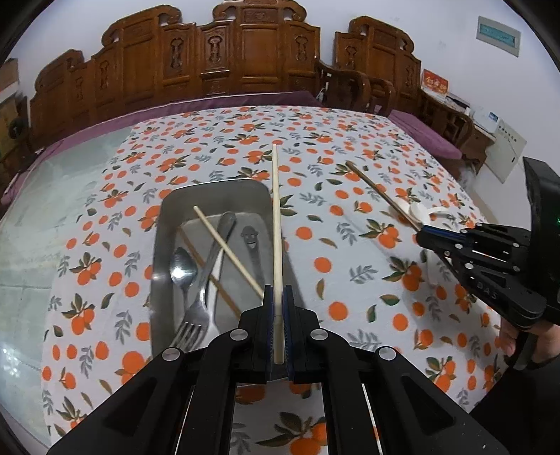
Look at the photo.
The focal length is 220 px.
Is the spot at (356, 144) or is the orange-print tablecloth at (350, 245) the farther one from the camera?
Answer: spot at (356, 144)
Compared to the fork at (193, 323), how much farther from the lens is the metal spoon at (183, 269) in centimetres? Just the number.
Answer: 2.8
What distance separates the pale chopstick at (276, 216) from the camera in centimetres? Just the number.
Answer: 15.7
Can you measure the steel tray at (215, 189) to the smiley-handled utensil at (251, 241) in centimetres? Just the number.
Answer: 7.5
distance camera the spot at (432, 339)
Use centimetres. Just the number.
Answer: 18.3
